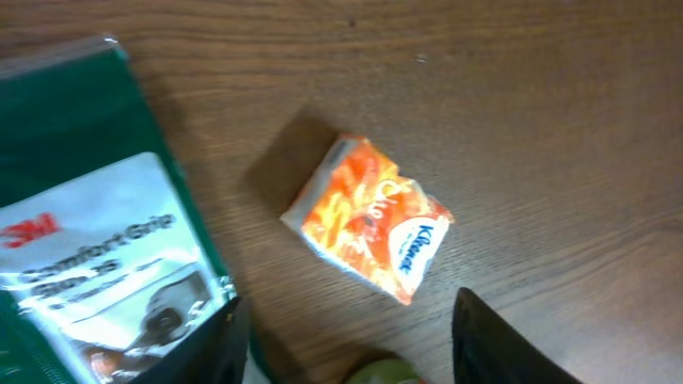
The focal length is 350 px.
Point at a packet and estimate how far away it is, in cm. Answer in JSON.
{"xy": [364, 214], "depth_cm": 15.4}
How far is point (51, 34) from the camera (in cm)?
13.1
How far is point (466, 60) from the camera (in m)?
0.20
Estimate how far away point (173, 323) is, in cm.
14.0
